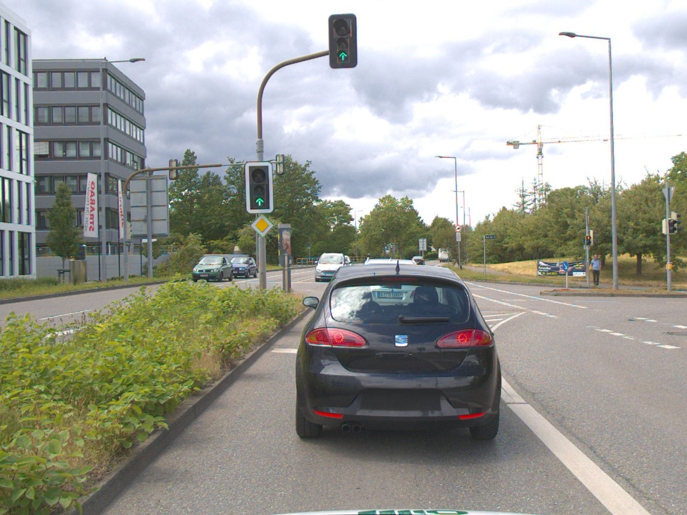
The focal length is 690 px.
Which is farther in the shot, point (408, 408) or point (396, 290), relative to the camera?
point (396, 290)

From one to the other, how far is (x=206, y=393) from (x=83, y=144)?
70139 mm

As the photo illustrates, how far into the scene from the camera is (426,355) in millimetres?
5187

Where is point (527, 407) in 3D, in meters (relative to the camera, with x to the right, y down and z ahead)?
(1.93, 1.50, 7.18)

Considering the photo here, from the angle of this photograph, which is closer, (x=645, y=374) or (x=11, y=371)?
(x=11, y=371)

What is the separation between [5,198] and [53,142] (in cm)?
2410

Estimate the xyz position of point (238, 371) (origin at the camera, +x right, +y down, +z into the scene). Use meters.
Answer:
(-1.31, 1.36, 8.72)

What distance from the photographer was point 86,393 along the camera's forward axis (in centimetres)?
566

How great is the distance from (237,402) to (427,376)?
293cm

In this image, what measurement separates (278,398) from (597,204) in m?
43.1

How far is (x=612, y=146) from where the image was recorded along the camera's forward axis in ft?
94.1

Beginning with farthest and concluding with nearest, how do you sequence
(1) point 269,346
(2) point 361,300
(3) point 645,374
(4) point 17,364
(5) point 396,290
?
(1) point 269,346, (3) point 645,374, (4) point 17,364, (2) point 361,300, (5) point 396,290

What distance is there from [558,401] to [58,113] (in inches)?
2929

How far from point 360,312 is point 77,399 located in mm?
2345

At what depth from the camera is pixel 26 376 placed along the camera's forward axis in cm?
566

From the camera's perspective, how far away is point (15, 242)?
50.2 m

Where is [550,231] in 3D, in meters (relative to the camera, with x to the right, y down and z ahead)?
(16.63, -2.01, 54.87)

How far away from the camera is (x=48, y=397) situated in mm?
5124

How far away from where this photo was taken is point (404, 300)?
5.22 m

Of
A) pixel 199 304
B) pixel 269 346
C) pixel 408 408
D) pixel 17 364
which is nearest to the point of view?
pixel 408 408

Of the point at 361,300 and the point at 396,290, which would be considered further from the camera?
the point at 361,300

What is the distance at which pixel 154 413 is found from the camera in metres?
5.80

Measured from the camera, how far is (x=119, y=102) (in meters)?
74.5
